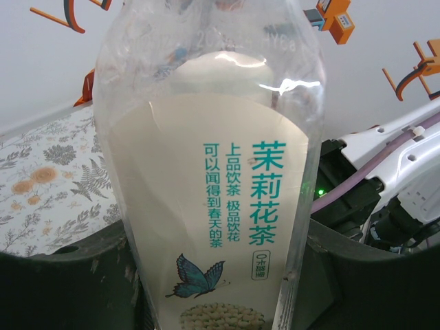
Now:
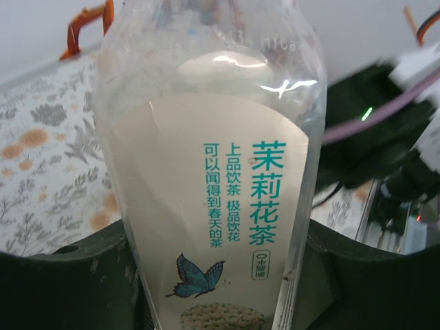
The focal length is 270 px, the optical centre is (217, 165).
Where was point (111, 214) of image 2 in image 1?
hidden
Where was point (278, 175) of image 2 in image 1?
moved
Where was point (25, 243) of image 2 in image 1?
hidden
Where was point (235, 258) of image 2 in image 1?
moved
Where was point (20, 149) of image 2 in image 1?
[30, 185]
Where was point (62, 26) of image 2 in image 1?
[79, 77]
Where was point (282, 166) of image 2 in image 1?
moved
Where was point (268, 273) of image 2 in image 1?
moved
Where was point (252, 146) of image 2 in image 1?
moved
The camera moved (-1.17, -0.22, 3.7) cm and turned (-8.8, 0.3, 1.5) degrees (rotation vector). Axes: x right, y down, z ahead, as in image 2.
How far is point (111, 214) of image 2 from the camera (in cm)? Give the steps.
Match in image 1: hidden, so can't triangulate
Estimated depth ≈ 42.8 cm
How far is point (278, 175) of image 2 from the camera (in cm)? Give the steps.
Match in image 1: it moved, so can't triangulate
Estimated depth ≈ 6.0 cm
